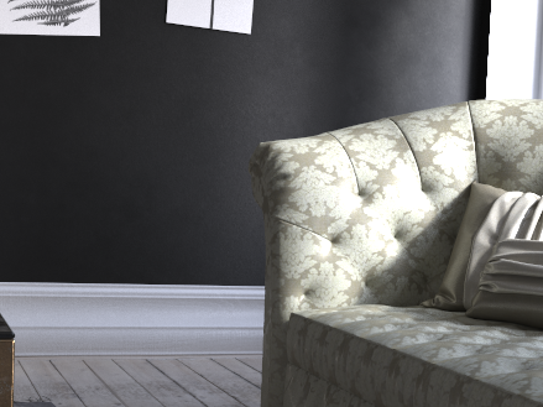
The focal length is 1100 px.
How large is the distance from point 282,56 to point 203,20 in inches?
16.3

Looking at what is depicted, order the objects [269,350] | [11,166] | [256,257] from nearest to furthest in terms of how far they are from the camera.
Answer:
[269,350]
[11,166]
[256,257]

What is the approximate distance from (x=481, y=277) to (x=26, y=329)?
102 inches

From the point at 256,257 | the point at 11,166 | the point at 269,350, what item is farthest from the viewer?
the point at 256,257

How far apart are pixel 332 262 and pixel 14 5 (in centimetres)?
228

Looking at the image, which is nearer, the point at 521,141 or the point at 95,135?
the point at 521,141

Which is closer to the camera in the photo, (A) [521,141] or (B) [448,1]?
(A) [521,141]

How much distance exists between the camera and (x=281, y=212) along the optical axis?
339 centimetres

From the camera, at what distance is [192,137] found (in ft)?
17.0

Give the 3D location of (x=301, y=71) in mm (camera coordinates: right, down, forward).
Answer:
(146, -634, 5344)

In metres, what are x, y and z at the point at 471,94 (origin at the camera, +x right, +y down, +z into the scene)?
(1.03, -0.56, 5.63)

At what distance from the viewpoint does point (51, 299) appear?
4.99m

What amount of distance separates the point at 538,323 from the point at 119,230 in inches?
106

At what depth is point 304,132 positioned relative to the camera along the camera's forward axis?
17.6ft

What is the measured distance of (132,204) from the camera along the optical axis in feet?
16.8

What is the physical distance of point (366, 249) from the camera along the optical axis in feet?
11.2

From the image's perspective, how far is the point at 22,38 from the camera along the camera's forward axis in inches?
195

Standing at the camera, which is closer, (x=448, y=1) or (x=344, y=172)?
(x=344, y=172)

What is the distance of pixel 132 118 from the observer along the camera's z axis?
5103 millimetres

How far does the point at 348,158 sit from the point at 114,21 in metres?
1.96

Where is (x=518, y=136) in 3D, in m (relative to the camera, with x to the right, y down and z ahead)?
(0.80, -0.22, 3.50)

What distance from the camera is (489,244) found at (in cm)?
319

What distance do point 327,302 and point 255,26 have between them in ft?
7.35
